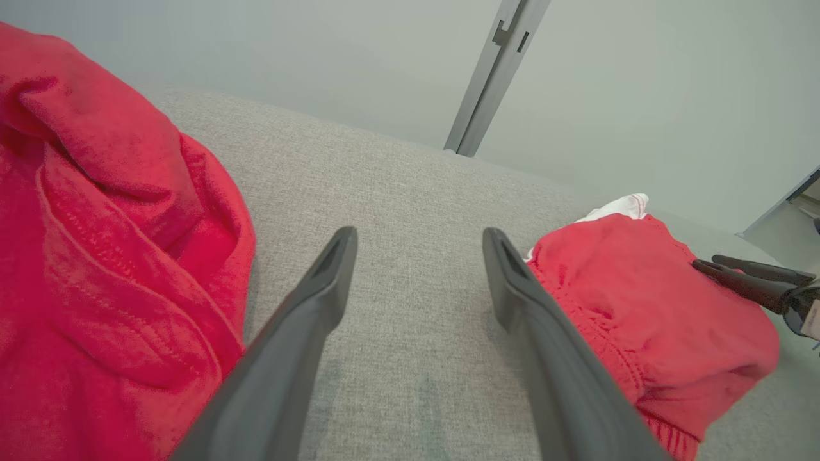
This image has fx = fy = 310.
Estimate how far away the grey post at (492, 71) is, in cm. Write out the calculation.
Physical span ≈ 7.7 cm
Opposite edges: (476, 64), (511, 81)
Span in the image = √((511 − 476)² + (81 − 64)²) = 39 px
Distance from the camera = focal length × physical span ÷ span in the image = 310 × 7.7 ÷ 39 = 61.2 cm
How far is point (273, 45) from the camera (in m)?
0.54
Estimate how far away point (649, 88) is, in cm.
63.0
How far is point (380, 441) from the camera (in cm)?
13.0
